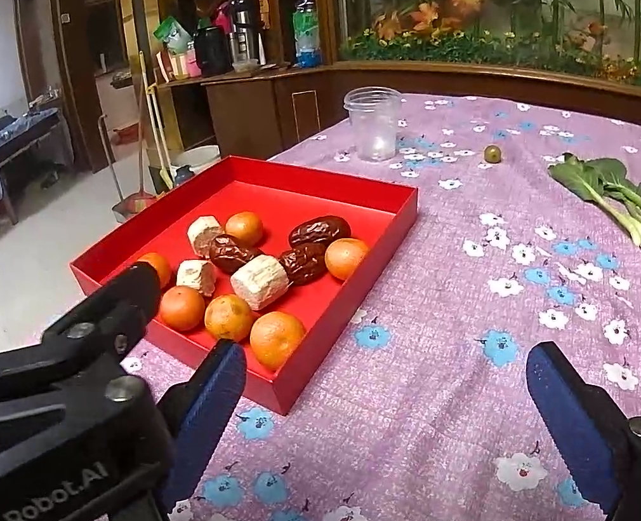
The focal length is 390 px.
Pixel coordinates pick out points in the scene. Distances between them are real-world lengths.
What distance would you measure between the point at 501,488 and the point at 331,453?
0.089 meters

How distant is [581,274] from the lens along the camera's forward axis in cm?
26.5

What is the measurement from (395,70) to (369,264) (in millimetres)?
1292

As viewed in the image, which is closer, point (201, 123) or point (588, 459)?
point (588, 459)

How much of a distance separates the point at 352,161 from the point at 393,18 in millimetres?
1142

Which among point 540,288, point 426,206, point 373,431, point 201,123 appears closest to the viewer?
point 373,431

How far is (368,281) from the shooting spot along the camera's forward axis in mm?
285

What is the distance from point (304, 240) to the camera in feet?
1.050

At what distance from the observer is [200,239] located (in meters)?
0.331

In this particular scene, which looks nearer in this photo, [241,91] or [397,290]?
[397,290]

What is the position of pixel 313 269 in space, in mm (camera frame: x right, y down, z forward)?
(-6, 7, 300)

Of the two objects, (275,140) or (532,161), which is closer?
(532,161)

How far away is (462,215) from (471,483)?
0.870 ft

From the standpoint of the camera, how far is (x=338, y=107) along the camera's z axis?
1570mm

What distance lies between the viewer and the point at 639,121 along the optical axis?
3.068ft

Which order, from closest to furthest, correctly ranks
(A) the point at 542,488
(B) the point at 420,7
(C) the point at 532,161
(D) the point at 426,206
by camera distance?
1. (A) the point at 542,488
2. (D) the point at 426,206
3. (C) the point at 532,161
4. (B) the point at 420,7

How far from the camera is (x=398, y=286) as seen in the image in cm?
29.3

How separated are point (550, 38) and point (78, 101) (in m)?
3.699

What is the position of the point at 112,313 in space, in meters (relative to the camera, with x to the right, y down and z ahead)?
(-0.056, 0.015, 0.094)

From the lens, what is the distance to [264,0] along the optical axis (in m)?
1.652

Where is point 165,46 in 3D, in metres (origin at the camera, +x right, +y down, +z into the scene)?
(-0.884, -1.111, 1.756)

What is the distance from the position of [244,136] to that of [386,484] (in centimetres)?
174.5

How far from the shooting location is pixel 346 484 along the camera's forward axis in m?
0.172
